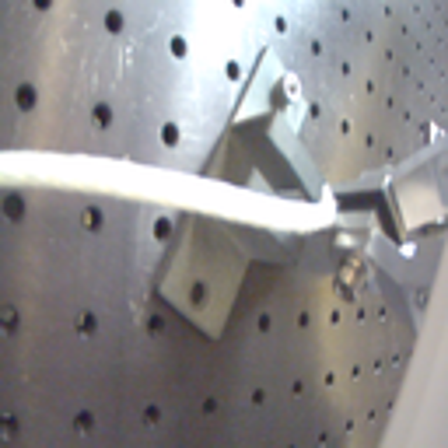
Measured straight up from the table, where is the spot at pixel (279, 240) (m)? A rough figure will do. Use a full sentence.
Relative to the table, the height of the spot at pixel (279, 240) is 0.03 metres.

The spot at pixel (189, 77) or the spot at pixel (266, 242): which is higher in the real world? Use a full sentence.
Of the spot at pixel (189, 77) and the spot at pixel (266, 242), the spot at pixel (266, 242) is higher.

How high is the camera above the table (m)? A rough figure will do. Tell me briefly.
The lens's height over the table is 0.11 metres.

